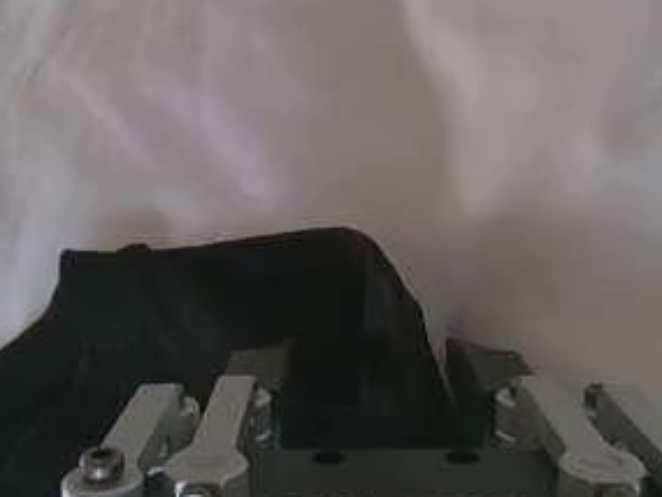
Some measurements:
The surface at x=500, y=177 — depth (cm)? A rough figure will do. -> Approx. 23 centimeters
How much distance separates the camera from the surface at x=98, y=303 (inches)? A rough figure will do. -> Approx. 11 inches
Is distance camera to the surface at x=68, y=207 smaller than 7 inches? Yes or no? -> No
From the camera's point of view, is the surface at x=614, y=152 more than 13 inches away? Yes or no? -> No
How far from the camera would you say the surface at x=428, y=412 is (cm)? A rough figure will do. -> Approx. 20 centimeters
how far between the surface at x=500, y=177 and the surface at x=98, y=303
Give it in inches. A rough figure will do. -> Approx. 5 inches
